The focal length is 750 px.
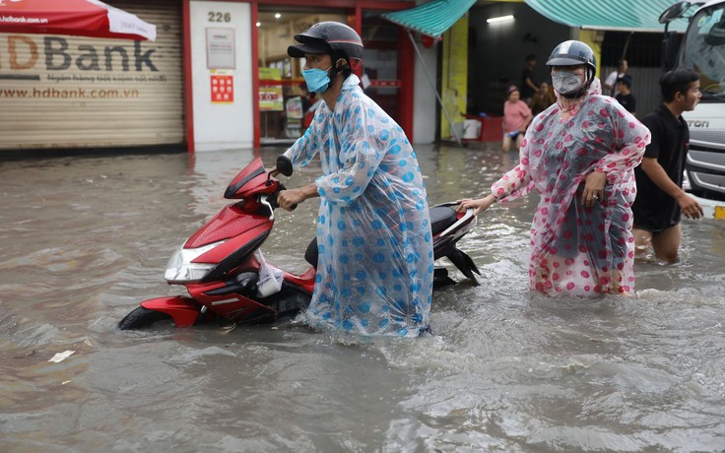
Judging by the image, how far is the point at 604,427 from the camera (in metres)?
2.91

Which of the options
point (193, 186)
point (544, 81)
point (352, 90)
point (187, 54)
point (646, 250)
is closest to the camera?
point (352, 90)

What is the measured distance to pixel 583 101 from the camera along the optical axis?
14.2 feet

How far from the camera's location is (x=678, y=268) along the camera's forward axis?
577cm

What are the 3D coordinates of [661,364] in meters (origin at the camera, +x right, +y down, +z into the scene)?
(1.43, 0.66, 3.58)

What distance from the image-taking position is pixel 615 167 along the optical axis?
13.7ft

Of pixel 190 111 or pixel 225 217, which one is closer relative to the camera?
pixel 225 217

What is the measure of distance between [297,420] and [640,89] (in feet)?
57.7

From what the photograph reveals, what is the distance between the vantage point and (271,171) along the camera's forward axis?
389 cm

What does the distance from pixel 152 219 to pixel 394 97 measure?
10860 millimetres

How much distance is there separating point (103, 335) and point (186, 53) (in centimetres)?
1179

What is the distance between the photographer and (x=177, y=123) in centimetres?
1557

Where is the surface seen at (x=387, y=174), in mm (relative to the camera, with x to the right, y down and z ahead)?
(122, -252, 3650)

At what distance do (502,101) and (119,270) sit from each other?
15677 millimetres

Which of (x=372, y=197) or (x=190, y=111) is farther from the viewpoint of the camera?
(x=190, y=111)

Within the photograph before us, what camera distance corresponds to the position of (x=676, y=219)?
18.2 feet

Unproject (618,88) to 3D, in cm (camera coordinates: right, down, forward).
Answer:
(518, -280, 1517)

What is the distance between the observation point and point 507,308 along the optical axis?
14.9ft

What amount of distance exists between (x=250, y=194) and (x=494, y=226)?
4215mm

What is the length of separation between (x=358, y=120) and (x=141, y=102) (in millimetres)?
12625

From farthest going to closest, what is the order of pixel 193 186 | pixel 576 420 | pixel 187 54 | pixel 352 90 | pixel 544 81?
1. pixel 544 81
2. pixel 187 54
3. pixel 193 186
4. pixel 352 90
5. pixel 576 420

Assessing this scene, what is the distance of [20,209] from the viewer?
26.8 ft

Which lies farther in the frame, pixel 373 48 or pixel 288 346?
pixel 373 48
